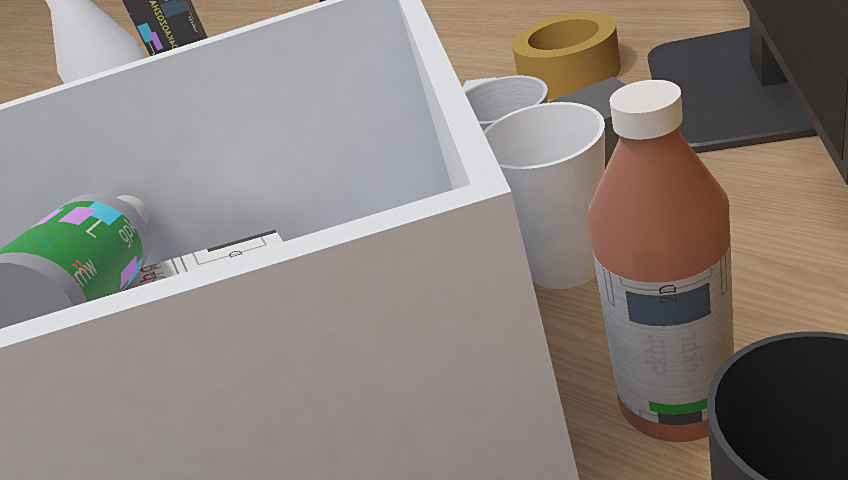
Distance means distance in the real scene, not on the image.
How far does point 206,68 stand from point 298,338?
0.29 metres

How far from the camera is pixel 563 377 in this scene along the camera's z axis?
0.47 meters

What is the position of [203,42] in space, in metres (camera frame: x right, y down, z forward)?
(-0.150, -0.135, 0.498)

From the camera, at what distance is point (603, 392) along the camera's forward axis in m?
0.45

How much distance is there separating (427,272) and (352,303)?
0.03m

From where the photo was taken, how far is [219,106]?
1.701 ft

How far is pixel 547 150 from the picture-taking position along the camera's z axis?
54.2 centimetres

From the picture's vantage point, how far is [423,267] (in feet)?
0.86

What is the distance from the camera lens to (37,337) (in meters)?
0.26

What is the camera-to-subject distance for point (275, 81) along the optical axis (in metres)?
0.51

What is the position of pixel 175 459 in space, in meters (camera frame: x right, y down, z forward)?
(-0.102, 0.090, 0.299)

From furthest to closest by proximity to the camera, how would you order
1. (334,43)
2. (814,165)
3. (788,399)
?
(814,165)
(334,43)
(788,399)

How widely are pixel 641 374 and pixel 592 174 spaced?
0.479ft

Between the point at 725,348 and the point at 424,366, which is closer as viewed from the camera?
the point at 424,366

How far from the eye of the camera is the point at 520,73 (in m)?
0.79

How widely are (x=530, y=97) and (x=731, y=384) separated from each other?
37.9 centimetres

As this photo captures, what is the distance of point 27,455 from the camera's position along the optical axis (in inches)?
11.30

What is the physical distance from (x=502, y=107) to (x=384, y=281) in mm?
423

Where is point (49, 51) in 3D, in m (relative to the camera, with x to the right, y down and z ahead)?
(-0.803, -0.404, 1.567)

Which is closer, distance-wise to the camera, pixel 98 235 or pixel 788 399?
pixel 788 399

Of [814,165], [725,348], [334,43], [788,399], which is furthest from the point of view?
[814,165]

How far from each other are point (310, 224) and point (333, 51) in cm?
14.3

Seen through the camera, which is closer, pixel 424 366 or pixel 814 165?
pixel 424 366
